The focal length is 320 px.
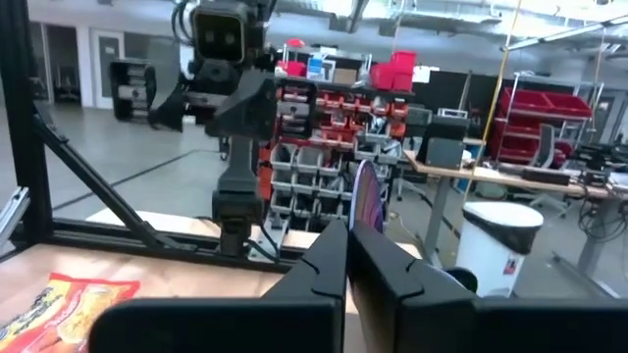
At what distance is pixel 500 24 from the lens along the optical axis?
14.401 feet

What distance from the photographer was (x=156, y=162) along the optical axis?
3.910 metres

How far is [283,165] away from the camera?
7.221ft

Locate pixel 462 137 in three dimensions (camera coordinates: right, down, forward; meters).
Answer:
(0.953, -0.262, 2.046)

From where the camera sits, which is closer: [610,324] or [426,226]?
[610,324]

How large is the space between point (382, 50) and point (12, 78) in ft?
14.873

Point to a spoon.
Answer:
(365,200)

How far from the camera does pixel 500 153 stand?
419.7cm

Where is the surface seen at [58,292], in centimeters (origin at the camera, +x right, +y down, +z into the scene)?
(-33.6, 15.0, 40.8)

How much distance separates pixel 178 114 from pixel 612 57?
600.0cm

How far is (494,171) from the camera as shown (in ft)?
7.097

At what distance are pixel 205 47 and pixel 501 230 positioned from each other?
1.928 meters

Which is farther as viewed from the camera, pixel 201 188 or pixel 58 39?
pixel 58 39

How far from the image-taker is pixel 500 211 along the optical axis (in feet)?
6.308

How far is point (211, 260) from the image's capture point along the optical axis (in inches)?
22.66

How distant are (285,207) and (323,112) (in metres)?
0.713

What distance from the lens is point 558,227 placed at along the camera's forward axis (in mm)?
3408

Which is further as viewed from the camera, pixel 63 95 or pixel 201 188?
pixel 63 95
